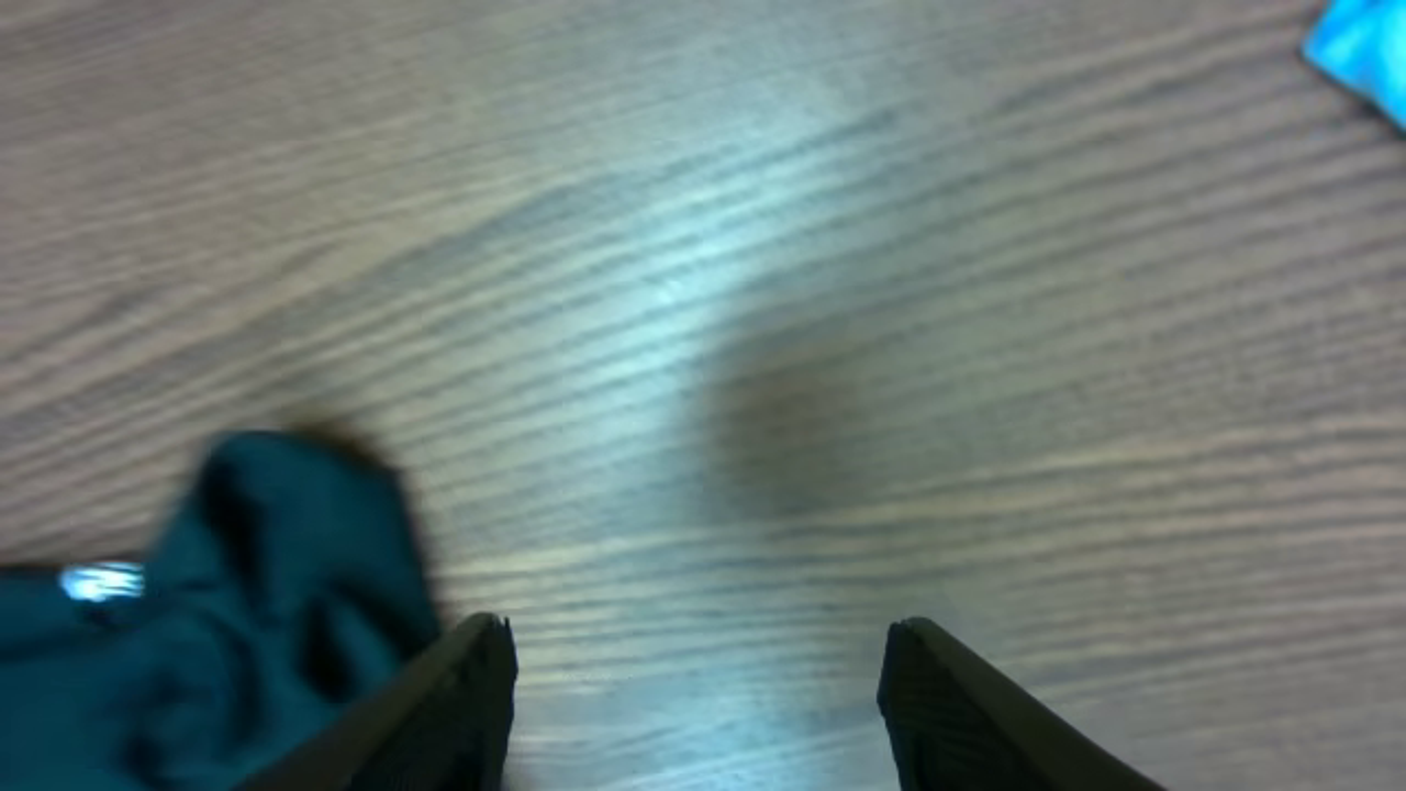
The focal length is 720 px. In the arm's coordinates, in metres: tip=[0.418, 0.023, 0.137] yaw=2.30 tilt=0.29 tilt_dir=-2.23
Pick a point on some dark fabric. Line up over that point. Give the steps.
Dark fabric: pixel (168, 684)
Spot straight below the gripper: (721, 435)
Offset right in the image ≈ -0.204 m
Offset up in the image ≈ -0.098 m
Image right, in the arm's axes = (cos(yaw), sin(yaw)) = (cos(2.30), sin(2.30)) = (-0.666, 0.746)
Image up, in the arm's axes = (-sin(yaw), cos(yaw)) = (-0.746, -0.666)
Move = offset right · image right + offset up · image up = -0.204 · (-0.666, 0.746) + (-0.098) · (-0.746, -0.666) = (0.209, -0.087) m
Target = tip + move = (0.418, 0.023) + (0.209, -0.087) = (0.627, -0.064) m
Length of the move = √(0.209² + (-0.087)²) = 0.226 m
Already lined up (within 0.02 m)? 0.226 ≥ 0.02, so no
